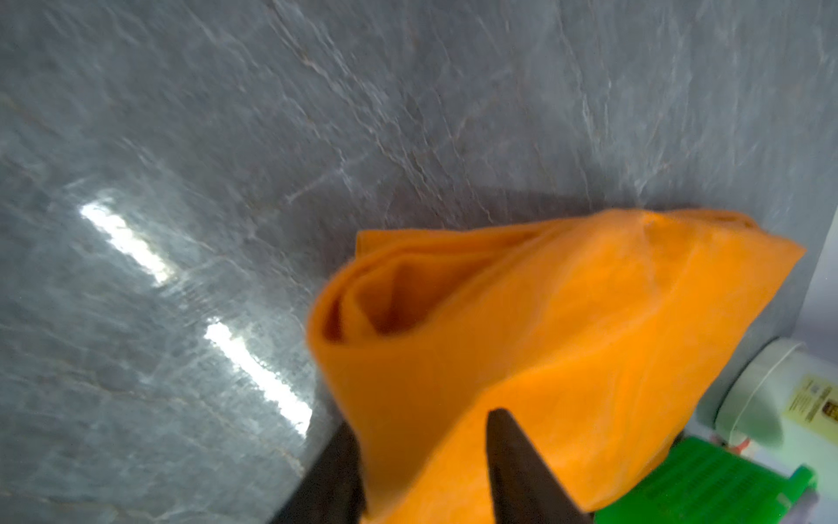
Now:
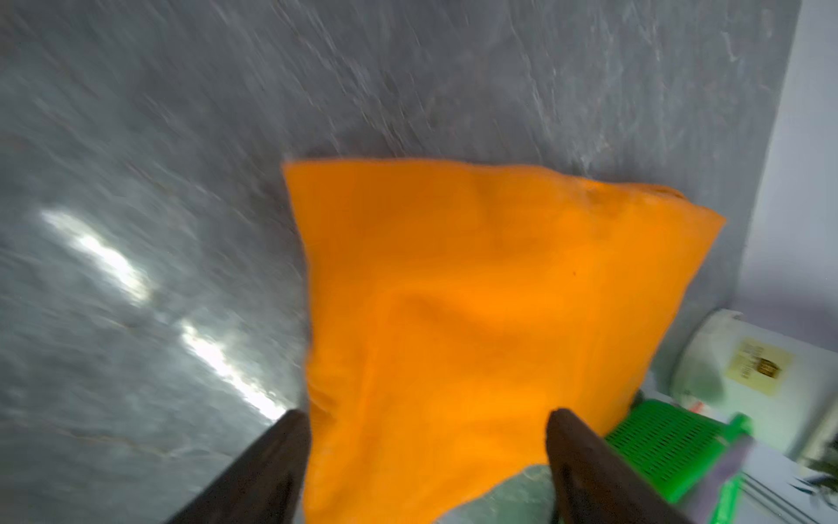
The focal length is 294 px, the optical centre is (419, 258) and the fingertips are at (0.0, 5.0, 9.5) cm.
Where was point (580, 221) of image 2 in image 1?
[639, 270]
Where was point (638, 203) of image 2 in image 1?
[706, 240]
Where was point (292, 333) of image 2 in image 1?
[298, 388]
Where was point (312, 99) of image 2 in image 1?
[319, 131]
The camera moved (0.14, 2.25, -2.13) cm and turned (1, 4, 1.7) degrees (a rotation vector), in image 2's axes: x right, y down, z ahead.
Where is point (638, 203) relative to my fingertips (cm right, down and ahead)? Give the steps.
Match in image 1: (706, 240)
Lens distortion: small, but non-square pixels can throw off triangulation
Depth by eye ≈ 19.9 cm
Right of the camera ≈ 14.9 cm
Down from the camera ≈ -3.5 cm
From the fingertips = (right, down, depth) − fingertips = (14.9, -3.5, 19.9) − (0.0, 5.0, 9.5) = (14.9, -8.5, 10.4) cm
Between the fingers? no
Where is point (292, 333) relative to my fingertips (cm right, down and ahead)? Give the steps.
Match in image 1: (298, 388)
Lens distortion: small
Without the rotation = (298, 388) rotated by (-1, -4, -1.7) degrees = (276, 402)
Disparity in y = 402 − 333 = 69 px
Pixels from centre = 402 − 258 = 144 px
Depth = (focal length × move down − pixels from centre × move ahead) / disparity = (294 × 2.25 − 144 × (-2.13)) / 69 = (661.5 − (-306.72)) / 69 = 968.22 / 69 = 14.0 cm
Right of the camera ≈ -6.1 cm
Down from the camera ≈ 3.4 cm
From the fingertips = (right, down, depth) − fingertips = (-6.1, 3.4, 14.0) − (0.0, 5.0, 9.5) = (-6.1, -1.6, 4.5) cm
Between the fingers? no
